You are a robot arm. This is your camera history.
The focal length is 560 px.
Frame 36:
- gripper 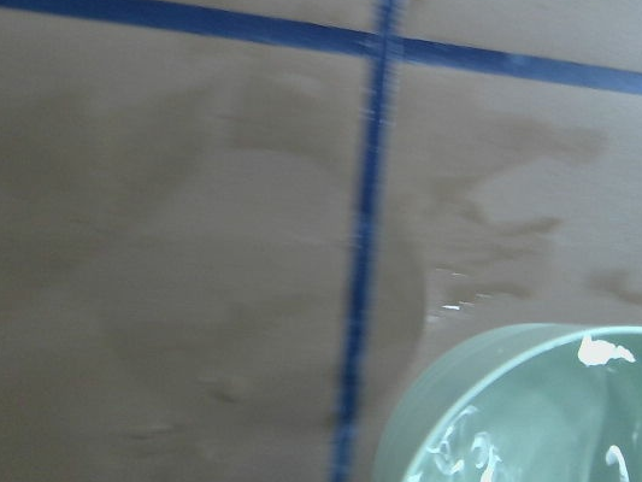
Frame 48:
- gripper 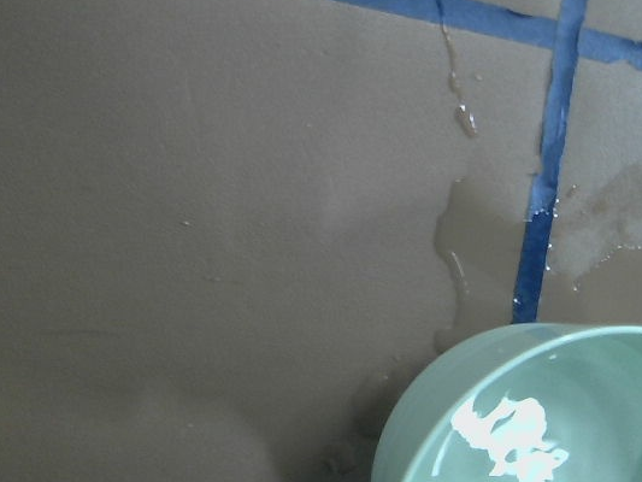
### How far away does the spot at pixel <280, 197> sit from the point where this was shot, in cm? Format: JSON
{"answer_cm": 16.9}

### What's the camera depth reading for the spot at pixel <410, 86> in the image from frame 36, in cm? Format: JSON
{"answer_cm": 22.5}

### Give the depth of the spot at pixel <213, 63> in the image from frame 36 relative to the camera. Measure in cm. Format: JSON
{"answer_cm": 20.4}

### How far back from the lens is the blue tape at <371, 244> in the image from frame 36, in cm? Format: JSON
{"answer_cm": 23.0}

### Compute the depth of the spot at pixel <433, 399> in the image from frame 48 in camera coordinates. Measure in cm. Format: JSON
{"answer_cm": 15.5}

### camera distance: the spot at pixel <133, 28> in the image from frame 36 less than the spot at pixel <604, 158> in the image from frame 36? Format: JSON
{"answer": true}

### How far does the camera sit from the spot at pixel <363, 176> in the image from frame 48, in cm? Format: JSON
{"answer_cm": 17.3}

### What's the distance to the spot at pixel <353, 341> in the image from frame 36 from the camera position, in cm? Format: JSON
{"answer_cm": 23.4}

